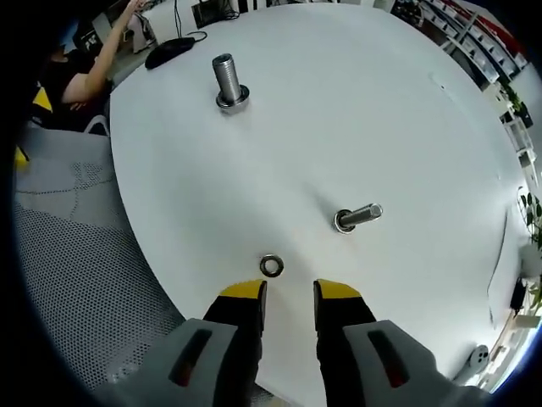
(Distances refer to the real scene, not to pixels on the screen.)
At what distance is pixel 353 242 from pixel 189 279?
16.1 centimetres

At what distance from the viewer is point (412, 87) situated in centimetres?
21.4

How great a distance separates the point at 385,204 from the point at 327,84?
171 millimetres

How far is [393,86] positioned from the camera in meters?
0.208

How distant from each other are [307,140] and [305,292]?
149mm

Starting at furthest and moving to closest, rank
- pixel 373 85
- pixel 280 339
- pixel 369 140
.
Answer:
pixel 373 85 > pixel 369 140 > pixel 280 339

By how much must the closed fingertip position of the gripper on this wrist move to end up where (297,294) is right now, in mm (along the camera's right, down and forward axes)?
(5, 28, 17)

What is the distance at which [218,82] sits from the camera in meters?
0.133

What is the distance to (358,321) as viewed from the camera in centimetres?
6.3

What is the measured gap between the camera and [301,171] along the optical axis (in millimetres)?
167

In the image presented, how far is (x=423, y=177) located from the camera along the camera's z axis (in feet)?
0.568

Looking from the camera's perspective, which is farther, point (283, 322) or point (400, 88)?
point (400, 88)

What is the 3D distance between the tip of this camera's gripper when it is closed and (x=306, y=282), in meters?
0.029

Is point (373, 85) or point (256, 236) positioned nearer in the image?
point (256, 236)

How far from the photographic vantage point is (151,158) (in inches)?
6.56

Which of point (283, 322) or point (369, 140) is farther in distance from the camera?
point (369, 140)

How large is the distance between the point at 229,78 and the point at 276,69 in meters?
0.111

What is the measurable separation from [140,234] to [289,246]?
161 millimetres

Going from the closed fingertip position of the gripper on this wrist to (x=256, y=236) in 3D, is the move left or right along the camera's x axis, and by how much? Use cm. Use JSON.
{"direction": "left", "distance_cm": 3.2}

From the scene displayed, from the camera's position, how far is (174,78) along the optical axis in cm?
19.7

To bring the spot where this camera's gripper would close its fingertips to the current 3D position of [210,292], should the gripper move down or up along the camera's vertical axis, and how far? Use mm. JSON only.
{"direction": "down", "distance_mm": 29}

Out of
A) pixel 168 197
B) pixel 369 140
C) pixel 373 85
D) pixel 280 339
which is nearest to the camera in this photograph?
pixel 280 339

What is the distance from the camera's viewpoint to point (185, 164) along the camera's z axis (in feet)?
0.544

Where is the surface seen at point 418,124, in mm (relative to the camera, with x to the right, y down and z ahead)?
(216, -121, 192)

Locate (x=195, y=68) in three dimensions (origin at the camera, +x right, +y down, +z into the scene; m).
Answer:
(-0.135, -0.215, 0.201)

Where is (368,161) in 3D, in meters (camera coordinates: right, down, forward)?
(0.097, -0.044, 0.173)

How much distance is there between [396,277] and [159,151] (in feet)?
0.992
